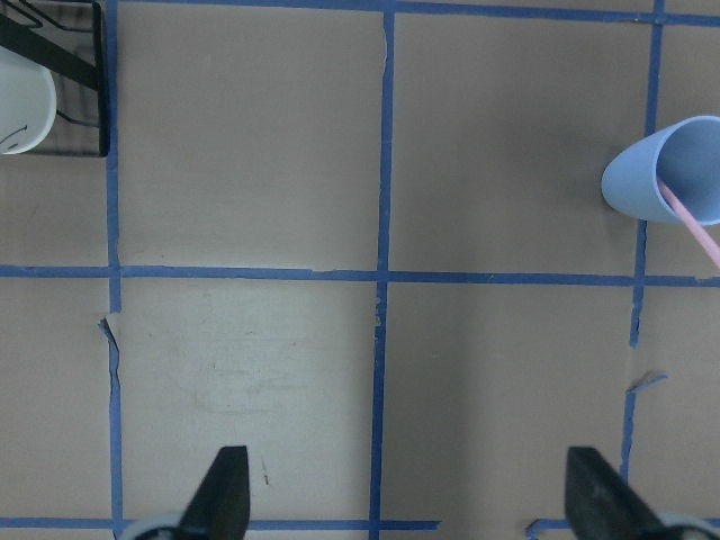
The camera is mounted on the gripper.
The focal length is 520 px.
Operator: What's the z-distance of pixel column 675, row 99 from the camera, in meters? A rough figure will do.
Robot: 0.47m.
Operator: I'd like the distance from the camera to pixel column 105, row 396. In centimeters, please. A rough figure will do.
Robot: 47cm.
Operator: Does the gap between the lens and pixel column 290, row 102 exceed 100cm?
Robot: No.
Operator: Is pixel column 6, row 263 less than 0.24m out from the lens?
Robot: No.
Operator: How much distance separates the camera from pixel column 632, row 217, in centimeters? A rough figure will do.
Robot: 48cm.
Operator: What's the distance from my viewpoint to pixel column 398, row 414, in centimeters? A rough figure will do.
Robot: 49cm.
